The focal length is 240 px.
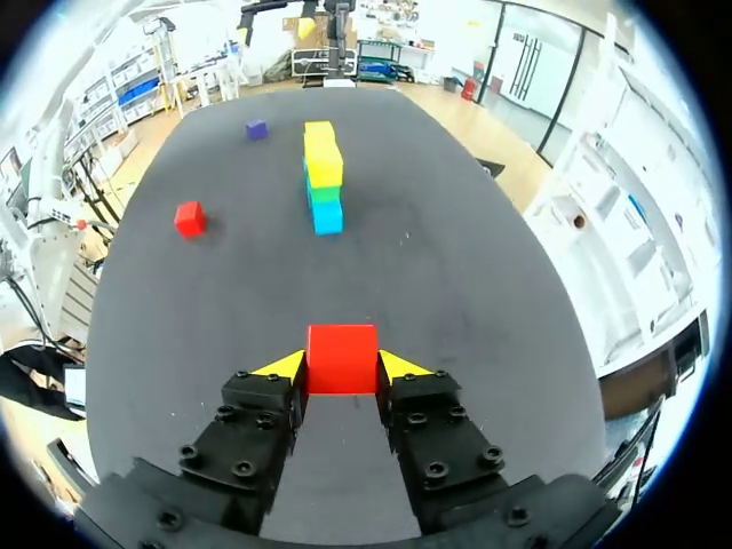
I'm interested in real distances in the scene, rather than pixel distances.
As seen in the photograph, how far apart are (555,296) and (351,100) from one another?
0.63 metres

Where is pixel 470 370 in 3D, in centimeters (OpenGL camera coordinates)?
(11.6, -10.1, -19.9)

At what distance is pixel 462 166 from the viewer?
0.39 metres

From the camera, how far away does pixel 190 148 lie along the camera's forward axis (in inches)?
14.89

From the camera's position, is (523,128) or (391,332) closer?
(391,332)

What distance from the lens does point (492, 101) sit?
10.301ft

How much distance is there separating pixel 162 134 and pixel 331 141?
320.1cm

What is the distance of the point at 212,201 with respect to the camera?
0.29m

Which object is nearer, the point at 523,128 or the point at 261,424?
the point at 261,424

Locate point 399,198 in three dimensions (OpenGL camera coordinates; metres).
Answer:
(0.067, 0.093, -0.316)

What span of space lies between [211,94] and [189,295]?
4.05m

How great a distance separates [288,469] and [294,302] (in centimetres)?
15.7

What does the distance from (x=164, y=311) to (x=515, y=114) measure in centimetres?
487.6

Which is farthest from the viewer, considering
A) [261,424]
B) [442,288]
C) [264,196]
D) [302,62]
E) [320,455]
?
[302,62]

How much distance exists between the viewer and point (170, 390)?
0.527ft

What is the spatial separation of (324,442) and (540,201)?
1.66 m

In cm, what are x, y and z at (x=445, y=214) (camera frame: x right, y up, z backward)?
(13.0, 7.1, -30.9)

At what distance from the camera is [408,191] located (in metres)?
0.33

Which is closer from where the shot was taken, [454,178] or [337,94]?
[454,178]

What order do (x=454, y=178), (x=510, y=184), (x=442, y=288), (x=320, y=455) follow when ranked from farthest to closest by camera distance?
(x=510, y=184) → (x=454, y=178) → (x=442, y=288) → (x=320, y=455)

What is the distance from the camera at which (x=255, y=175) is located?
0.33 m

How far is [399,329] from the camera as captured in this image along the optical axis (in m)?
0.22

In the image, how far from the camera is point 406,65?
10.277ft
